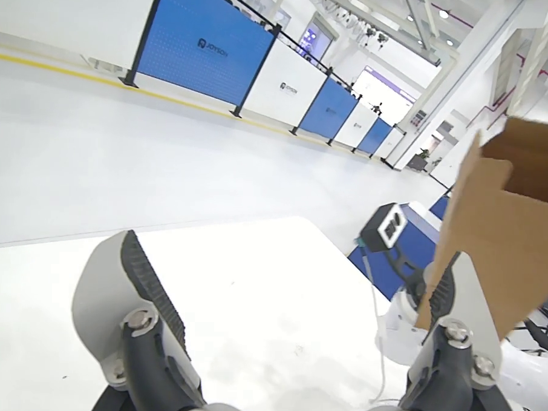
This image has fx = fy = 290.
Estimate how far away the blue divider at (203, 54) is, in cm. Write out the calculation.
Actual span ≈ 90.1 cm
Edge pixels: (191, 89), (223, 0)
Span in pixels = √((223 − 191)² + (89 − 0)²) = 95 px
Depth = focal length × actual span ÷ span in pixels = 290 × 90.1 ÷ 95 = 275.0 cm
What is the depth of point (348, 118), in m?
5.734
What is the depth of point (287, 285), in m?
0.616
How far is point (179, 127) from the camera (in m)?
2.589
